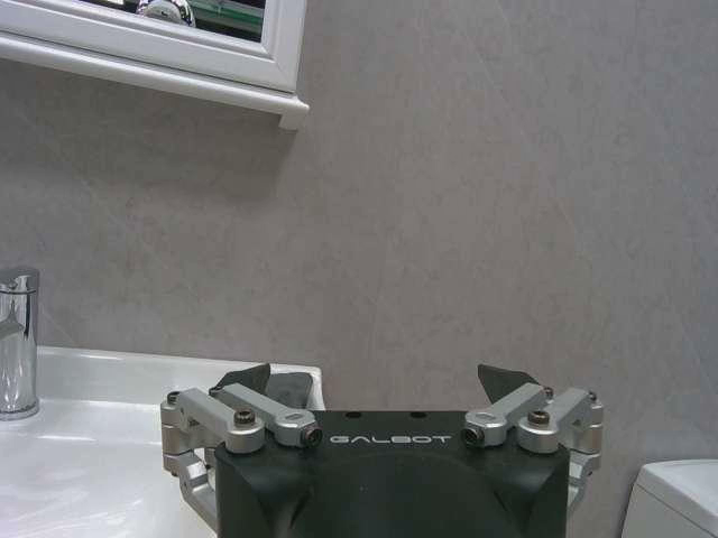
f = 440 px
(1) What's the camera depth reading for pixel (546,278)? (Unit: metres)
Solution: approx. 0.78m
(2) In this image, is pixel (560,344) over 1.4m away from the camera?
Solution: no
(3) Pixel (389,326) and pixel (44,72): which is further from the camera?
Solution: pixel (389,326)
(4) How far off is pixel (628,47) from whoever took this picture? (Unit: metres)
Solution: approx. 0.74m
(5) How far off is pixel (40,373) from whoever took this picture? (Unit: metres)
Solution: approx. 0.60m
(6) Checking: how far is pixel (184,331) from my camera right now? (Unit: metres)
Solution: approx. 0.67m
